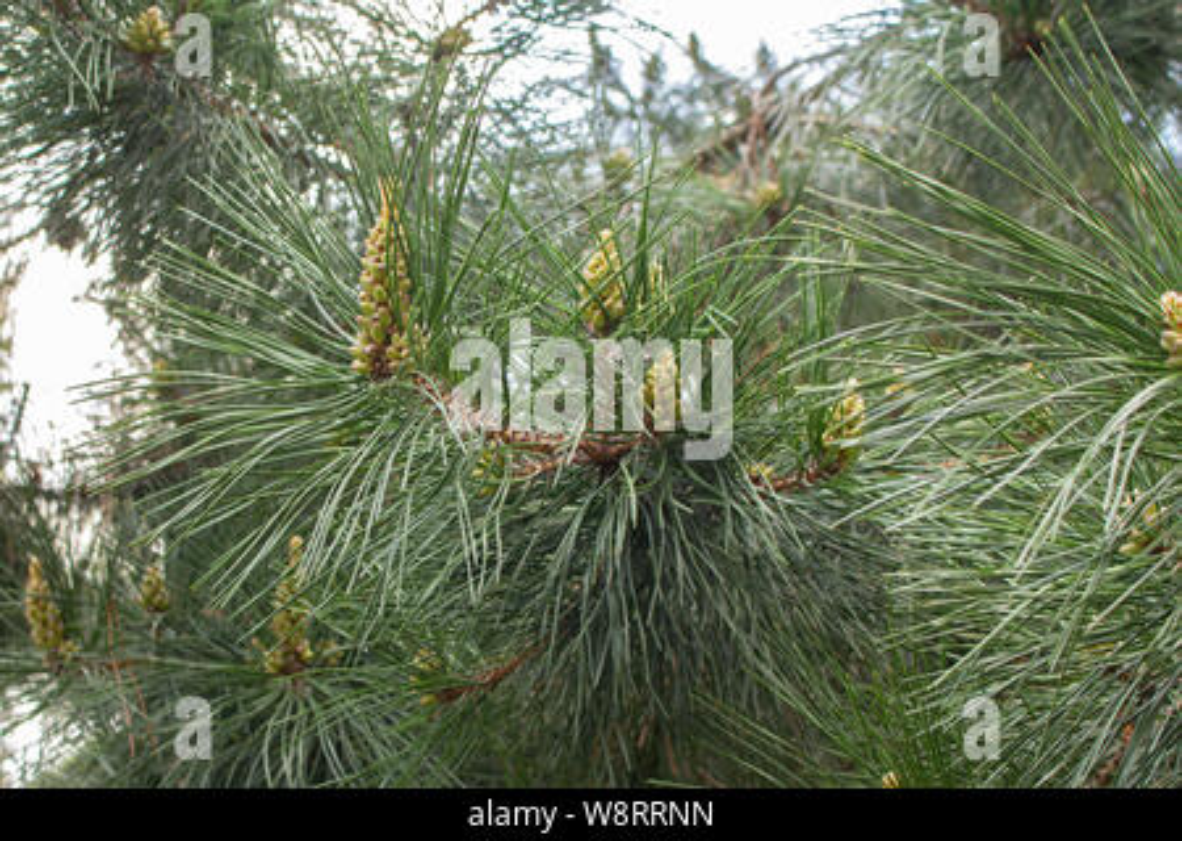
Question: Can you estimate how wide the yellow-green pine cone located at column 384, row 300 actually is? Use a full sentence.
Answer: Measured across, the yellow-green pine cone located at column 384, row 300 comes to 0.018 m.

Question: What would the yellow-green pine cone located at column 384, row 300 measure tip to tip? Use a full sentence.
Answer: The real-world length of the yellow-green pine cone located at column 384, row 300 comes to approximately 0.063 m.

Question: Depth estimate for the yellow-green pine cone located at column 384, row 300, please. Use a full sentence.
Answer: Along the camera's viewing axis, the yellow-green pine cone located at column 384, row 300 is 0.617 m out.

